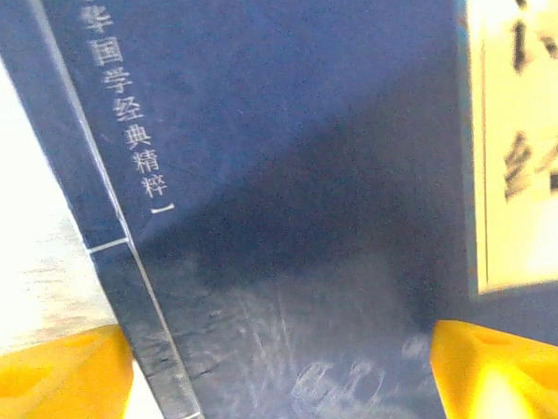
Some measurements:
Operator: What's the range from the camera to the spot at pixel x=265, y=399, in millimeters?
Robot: about 99 mm
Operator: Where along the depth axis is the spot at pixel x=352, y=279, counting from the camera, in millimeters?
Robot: about 94 mm
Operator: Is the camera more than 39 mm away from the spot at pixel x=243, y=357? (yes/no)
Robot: yes
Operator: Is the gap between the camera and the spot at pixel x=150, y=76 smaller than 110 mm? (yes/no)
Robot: yes
